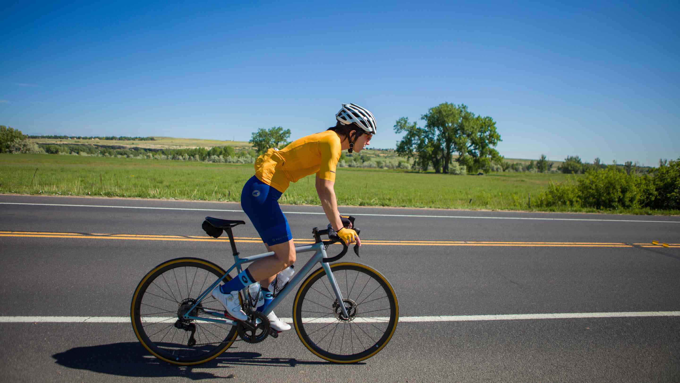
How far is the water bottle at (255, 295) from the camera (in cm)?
281.2
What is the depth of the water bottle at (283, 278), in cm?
291.0
